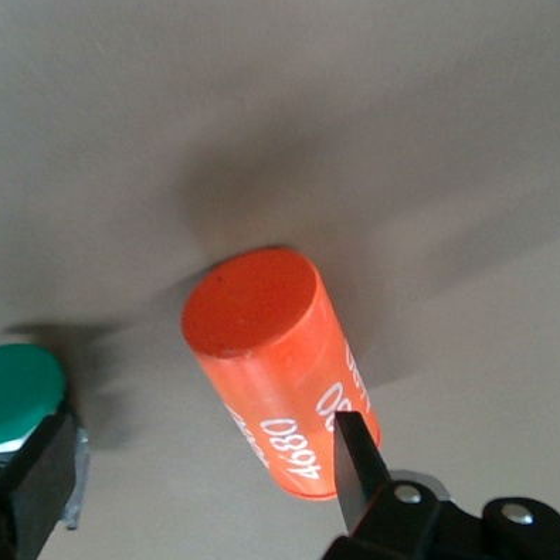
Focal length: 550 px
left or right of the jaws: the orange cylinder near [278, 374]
Right.

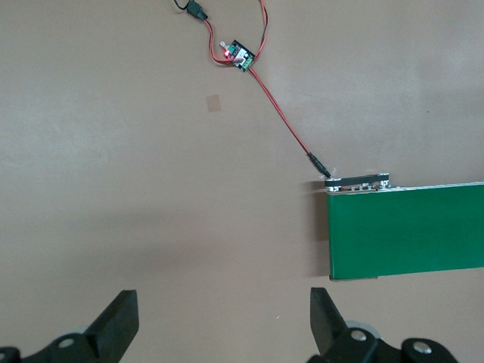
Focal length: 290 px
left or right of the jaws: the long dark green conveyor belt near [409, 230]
Right.

